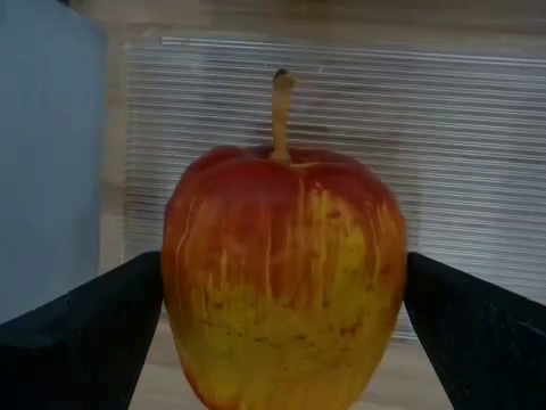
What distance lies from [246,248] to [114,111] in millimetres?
99

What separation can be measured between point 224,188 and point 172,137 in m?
0.07

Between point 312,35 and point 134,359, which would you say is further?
point 312,35

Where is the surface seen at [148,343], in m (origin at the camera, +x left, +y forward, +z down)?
(0.032, 0.092, 0.035)

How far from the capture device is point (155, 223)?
0.15 metres

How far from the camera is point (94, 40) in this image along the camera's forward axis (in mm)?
137

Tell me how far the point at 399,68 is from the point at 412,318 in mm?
89

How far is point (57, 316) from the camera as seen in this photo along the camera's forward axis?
65mm

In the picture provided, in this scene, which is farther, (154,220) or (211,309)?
(154,220)

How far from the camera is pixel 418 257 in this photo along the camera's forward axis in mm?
103

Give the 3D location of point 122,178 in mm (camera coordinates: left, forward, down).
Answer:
(62, 149, -11)

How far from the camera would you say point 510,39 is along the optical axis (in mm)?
135

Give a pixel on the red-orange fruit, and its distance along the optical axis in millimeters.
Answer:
(282,289), 81 millimeters

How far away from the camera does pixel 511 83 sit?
13.7cm

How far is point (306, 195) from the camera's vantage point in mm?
82

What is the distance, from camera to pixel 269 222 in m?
0.08

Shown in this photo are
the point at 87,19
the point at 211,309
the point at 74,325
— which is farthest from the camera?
the point at 87,19

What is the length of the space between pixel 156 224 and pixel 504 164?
138 millimetres
